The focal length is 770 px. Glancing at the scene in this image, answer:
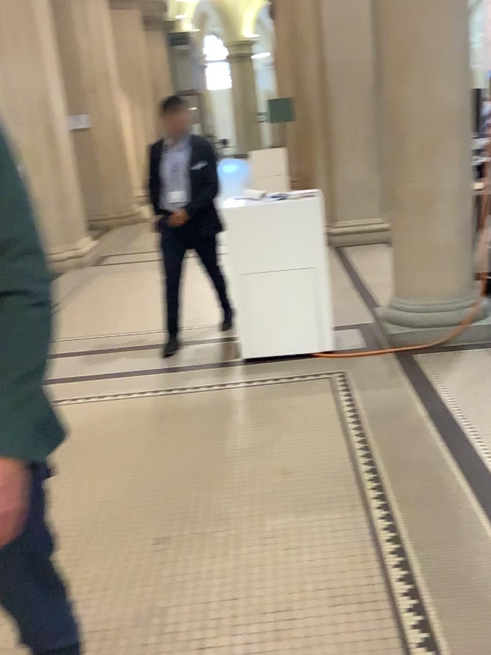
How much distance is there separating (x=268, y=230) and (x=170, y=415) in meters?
1.32

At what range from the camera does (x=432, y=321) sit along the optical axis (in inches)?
194

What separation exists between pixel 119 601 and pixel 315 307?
8.79 feet

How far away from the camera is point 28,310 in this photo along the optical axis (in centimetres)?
130

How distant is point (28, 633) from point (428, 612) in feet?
3.96

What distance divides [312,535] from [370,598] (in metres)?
0.44

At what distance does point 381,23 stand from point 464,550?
10.6 ft

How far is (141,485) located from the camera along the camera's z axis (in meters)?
3.35

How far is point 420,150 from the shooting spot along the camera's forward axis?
15.2 ft

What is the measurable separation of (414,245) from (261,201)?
994mm

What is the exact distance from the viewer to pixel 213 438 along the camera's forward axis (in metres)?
3.79

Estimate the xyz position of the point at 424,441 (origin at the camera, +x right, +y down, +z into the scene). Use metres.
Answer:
(0.81, 0.52, 3.46)

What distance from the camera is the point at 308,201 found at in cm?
471

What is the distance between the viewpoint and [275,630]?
7.51 feet

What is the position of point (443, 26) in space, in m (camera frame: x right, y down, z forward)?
(1.14, -1.74, 4.46)

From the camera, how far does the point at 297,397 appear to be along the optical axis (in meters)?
4.20

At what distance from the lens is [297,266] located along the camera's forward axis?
4.75 m

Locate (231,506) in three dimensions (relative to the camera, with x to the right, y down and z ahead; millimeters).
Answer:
(-53, 716, 3075)
